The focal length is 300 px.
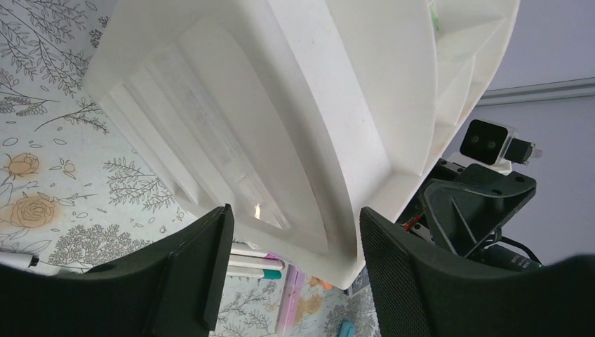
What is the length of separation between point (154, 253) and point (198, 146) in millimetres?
102

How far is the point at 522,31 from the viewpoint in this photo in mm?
456

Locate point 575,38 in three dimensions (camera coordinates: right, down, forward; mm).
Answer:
(417, -200, 452)

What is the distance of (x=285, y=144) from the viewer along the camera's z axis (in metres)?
0.11

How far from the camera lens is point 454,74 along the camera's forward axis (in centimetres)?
21.2

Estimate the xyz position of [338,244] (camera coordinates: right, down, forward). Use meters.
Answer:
(0.018, 0.033, 0.135)

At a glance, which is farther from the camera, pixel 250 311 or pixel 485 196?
pixel 250 311

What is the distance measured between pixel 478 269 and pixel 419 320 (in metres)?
0.02

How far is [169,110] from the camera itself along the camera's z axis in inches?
6.75

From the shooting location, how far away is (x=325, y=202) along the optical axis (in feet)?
0.39

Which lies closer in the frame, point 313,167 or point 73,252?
point 313,167

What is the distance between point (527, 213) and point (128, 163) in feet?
2.36

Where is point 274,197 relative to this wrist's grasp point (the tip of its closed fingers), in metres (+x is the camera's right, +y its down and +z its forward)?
(-0.010, -0.006, 0.003)

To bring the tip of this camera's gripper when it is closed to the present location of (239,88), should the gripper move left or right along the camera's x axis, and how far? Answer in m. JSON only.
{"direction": "left", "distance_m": 0.020}

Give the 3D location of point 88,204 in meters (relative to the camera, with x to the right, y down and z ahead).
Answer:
(-0.193, 0.030, 0.274)

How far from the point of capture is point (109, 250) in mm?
287

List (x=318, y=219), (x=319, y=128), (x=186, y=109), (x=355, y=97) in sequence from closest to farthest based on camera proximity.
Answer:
(x=319, y=128), (x=318, y=219), (x=186, y=109), (x=355, y=97)

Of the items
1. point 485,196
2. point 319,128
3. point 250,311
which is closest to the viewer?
point 319,128

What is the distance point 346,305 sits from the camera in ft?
1.70

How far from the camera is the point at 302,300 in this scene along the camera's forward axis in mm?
451

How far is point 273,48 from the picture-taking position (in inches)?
3.30

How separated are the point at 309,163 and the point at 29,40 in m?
0.28

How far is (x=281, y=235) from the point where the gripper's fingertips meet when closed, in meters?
0.03

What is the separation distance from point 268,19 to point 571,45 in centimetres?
60.3

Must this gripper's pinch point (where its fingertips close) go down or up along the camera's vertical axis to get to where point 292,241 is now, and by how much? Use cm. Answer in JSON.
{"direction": "down", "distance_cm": 2.0}

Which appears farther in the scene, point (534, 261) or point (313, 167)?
point (534, 261)

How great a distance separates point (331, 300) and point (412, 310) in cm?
44.7
